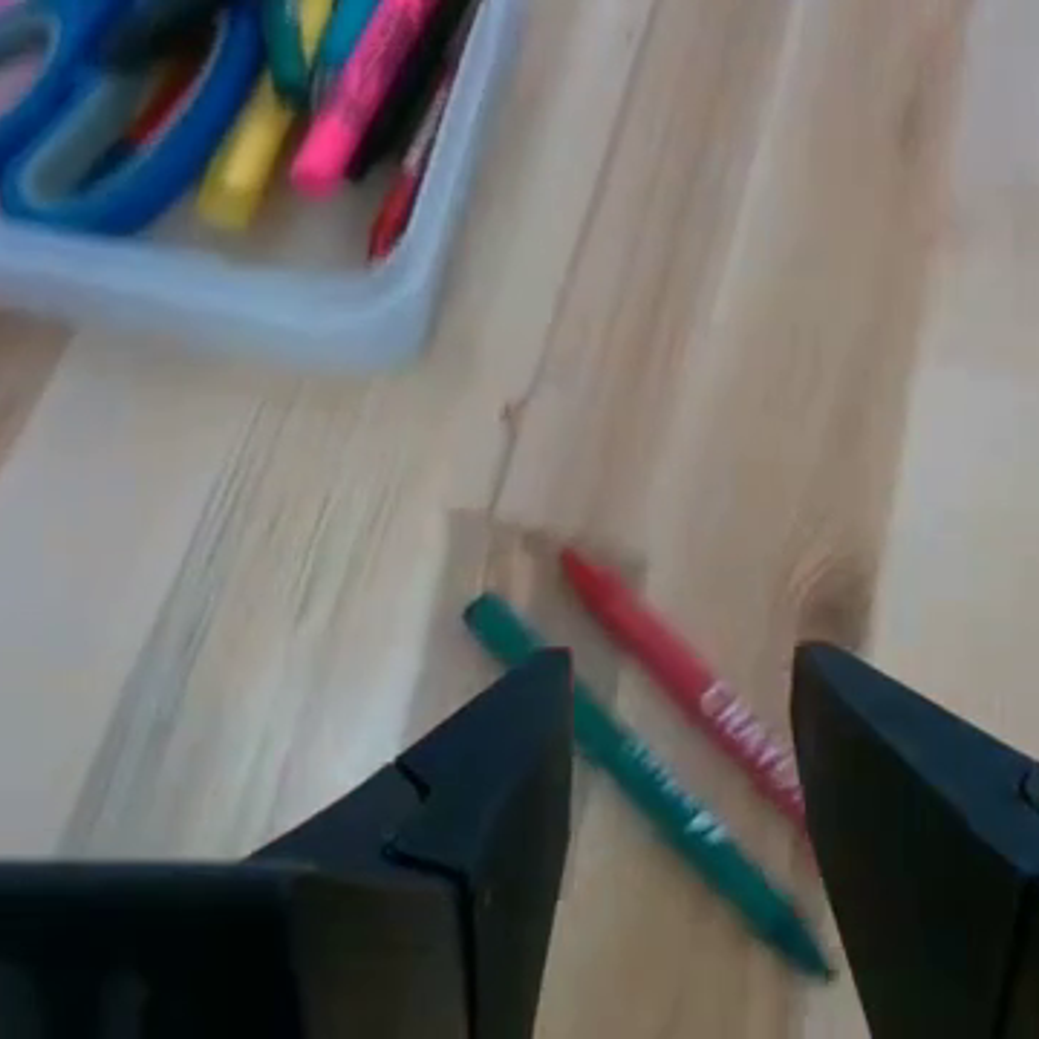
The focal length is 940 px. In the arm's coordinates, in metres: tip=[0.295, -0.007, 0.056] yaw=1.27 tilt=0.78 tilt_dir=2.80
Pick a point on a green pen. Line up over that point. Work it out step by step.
Green pen: pixel (642, 780)
Spot straight below the gripper: (647, 783)
Offset right in the picture ~ -0.001 m
Offset up in the picture ~ 0.001 m
Picture right, in the arm's axes = (cos(yaw), sin(yaw)) = (cos(1.27), sin(1.27)) = (0.296, 0.955)
Picture up, in the arm's axes = (-sin(yaw), cos(yaw)) = (-0.955, 0.296)
Move = offset right * picture right + offset up * picture up = -0.001 * (0.296, 0.955) + 0.001 * (-0.955, 0.296) = (-0.001, -0.001) m
Goal = tip + move = (0.295, -0.007) + (-0.001, -0.001) = (0.294, -0.008) m
Length of the move = sqrt((-0.001)**2 + (-0.001)**2) = 0.001 m
Lined up to begin with (within 0.02 m)? 0.001 < 0.02, so yes
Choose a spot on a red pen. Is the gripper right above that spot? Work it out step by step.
Red pen: pixel (679, 694)
Spot straight below the gripper: (647, 783)
Offset right in the picture ~ 0.005 m
Offset up in the picture ~ 0.016 m
Picture right, in the arm's axes = (cos(yaw), sin(yaw)) = (cos(1.27), sin(1.27)) = (0.296, 0.955)
Picture up, in the arm's axes = (-sin(yaw), cos(yaw)) = (-0.955, 0.296)
Move = offset right * picture right + offset up * picture up = 0.005 * (0.296, 0.955) + 0.016 * (-0.955, 0.296) = (-0.014, 0.010) m
Goal = tip + move = (0.295, -0.007) + (-0.014, 0.010) = (0.281, 0.003) m
Length of the move = sqrt((-0.014)**2 + 0.010**2) = 0.017 m
Lined up (within 0.02 m)? 0.017 < 0.02, so yes
